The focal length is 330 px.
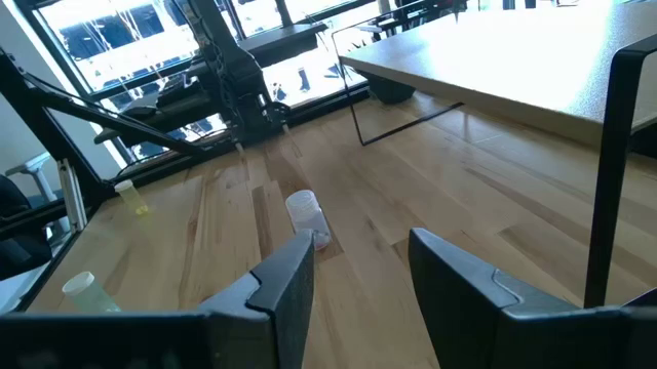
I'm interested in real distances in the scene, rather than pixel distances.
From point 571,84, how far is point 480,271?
0.174 m

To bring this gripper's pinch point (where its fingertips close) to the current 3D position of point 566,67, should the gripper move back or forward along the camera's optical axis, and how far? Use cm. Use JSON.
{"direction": "forward", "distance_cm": 10.5}

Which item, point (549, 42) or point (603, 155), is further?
point (549, 42)

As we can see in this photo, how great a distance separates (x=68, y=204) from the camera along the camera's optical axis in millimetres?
618

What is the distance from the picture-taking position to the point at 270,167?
1.920 ft

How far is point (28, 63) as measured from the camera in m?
2.524

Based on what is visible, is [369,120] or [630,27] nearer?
[630,27]

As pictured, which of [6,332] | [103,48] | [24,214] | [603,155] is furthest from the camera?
[103,48]

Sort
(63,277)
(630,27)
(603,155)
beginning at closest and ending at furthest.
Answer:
(603,155) < (630,27) < (63,277)

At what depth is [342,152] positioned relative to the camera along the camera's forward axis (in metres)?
0.553

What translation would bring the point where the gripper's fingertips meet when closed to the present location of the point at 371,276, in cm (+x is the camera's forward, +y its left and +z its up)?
(20.2, -2.3, -6.8)

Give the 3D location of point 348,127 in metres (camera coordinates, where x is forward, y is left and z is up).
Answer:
(0.638, -0.026, 0.108)

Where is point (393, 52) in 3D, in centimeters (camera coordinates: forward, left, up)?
(39.6, -7.0, 15.6)

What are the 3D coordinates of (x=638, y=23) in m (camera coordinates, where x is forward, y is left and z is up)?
(0.250, -0.228, 0.122)

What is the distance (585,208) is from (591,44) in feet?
0.490

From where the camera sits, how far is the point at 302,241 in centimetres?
9.4

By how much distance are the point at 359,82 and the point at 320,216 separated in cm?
51.4

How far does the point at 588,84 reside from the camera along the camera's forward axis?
0.604 ft

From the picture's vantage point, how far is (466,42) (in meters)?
0.339

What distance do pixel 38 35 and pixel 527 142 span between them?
3.529 m

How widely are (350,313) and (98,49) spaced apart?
134.70 inches

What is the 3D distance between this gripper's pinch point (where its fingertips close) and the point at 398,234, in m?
0.249

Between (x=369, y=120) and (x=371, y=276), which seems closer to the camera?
(x=371, y=276)

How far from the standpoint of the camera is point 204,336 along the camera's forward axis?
3.4cm

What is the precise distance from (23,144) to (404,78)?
3036 millimetres

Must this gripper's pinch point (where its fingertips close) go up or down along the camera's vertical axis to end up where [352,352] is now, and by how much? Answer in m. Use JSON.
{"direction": "down", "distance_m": 0.111}

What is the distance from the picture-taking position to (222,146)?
0.712 metres
